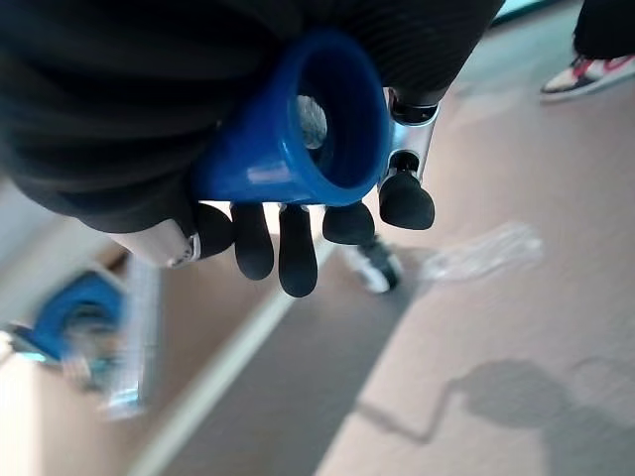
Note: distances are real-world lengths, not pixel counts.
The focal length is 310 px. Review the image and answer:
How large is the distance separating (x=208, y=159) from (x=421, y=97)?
0.240 feet

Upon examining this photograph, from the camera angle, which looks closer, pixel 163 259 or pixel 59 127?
pixel 59 127

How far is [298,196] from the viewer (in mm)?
73

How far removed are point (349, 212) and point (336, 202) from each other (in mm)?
58

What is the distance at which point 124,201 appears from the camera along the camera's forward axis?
0.238 ft

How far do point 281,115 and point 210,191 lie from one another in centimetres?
3.6

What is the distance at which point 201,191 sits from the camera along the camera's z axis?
0.093 metres

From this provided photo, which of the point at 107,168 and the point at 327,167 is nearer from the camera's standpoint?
the point at 107,168

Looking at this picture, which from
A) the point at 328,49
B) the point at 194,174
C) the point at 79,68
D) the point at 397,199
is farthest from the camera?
the point at 397,199

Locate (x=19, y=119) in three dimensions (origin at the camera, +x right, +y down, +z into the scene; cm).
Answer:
(-4.6, -2.2, 5.0)

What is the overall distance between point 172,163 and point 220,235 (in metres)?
0.048

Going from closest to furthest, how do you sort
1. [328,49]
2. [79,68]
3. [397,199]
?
[79,68] → [328,49] → [397,199]

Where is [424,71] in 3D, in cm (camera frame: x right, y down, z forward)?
(3.2, -4.8, 8.3)

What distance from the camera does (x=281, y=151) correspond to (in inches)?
2.57

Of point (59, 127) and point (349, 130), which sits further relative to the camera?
point (349, 130)

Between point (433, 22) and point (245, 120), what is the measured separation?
2.02 inches

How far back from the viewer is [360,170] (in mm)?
80

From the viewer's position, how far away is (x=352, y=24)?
0.233 ft

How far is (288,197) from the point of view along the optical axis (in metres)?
0.076

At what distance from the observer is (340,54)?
2.81 inches

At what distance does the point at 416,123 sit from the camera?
120 millimetres

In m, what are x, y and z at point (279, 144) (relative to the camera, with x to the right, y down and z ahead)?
(-0.005, -0.023, 0.065)
